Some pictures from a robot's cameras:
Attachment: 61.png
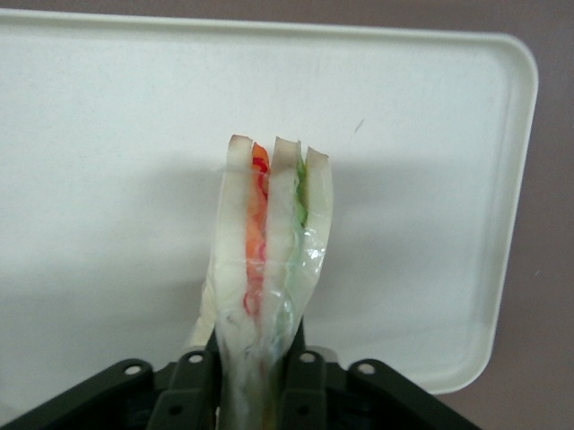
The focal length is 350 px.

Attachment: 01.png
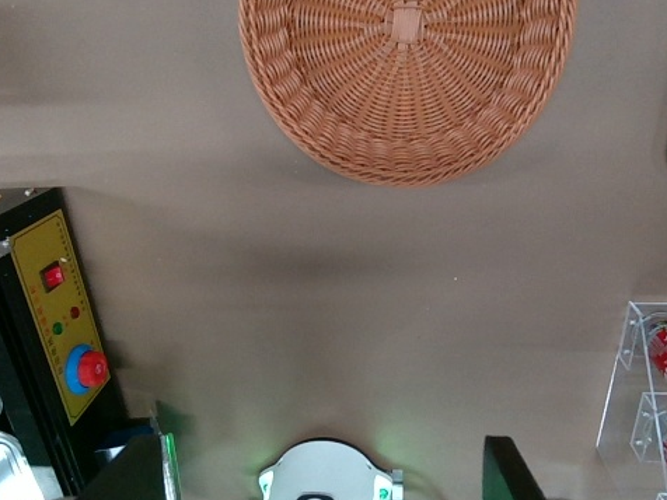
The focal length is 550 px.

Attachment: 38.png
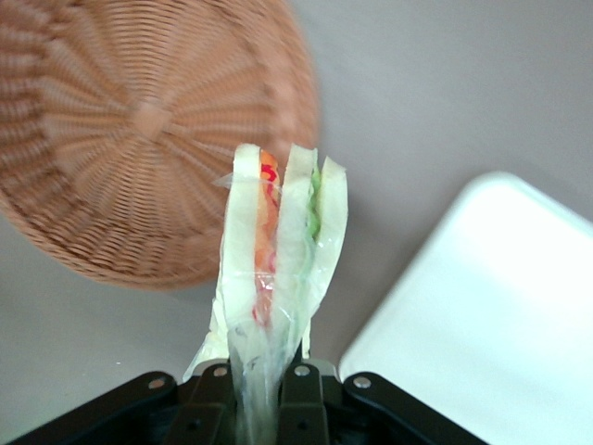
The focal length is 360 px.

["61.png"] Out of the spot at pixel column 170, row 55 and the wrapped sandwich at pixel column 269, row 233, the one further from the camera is the spot at pixel column 170, row 55.
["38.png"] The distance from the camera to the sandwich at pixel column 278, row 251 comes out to 134 millimetres.
